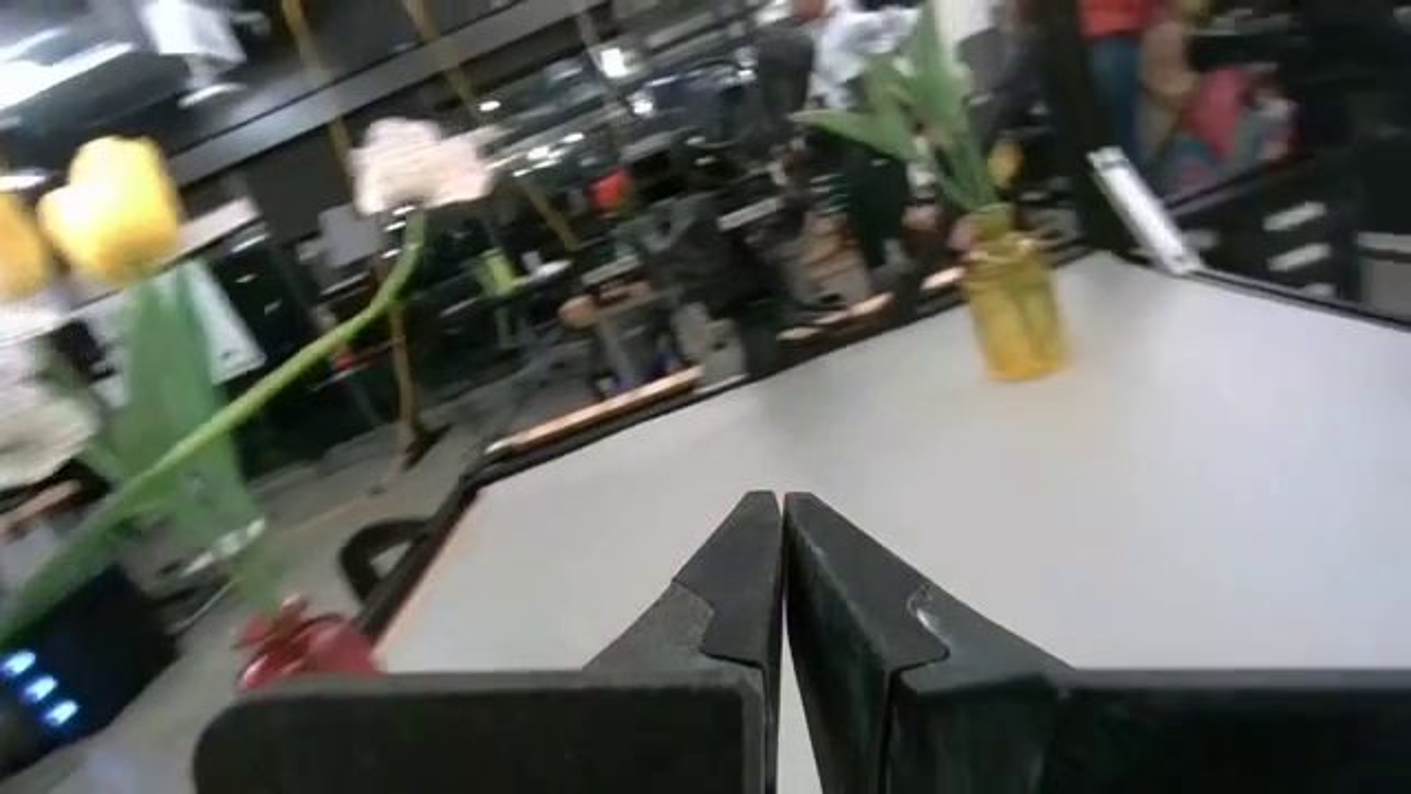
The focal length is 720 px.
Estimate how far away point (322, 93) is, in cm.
465.9
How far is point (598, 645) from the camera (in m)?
0.437
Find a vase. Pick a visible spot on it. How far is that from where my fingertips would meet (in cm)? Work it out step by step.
Where the fingertips would meet: pixel (779, 529), depth ≈ 11.0 cm
Vase: pixel (1006, 283), depth ≈ 52.6 cm
Ahead = object depth − fingertip depth = 52.6 − 11.0 = 41.6 cm
Right of the fingertips ≈ 20.7 cm
Down from the fingertips ≈ -10.8 cm
Straight-line distance = √(ahead² + right² + down²) = √(41.6² + 20.7² + (-10.8)²) = 47.7 cm
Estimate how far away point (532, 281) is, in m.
4.467
